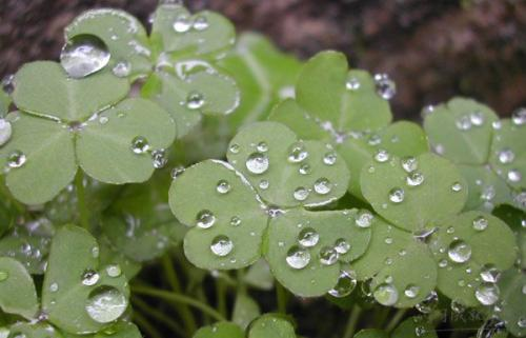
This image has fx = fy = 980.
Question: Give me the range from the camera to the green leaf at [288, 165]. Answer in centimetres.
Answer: 8.6

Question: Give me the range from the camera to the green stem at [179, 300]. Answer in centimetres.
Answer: 9.8

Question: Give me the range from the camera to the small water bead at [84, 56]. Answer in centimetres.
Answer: 9.1

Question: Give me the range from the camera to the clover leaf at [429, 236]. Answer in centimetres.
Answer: 8.5

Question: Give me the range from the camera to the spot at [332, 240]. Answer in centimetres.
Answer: 8.3

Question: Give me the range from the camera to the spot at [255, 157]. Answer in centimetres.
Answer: 8.6

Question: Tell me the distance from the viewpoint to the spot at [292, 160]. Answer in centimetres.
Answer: 8.7

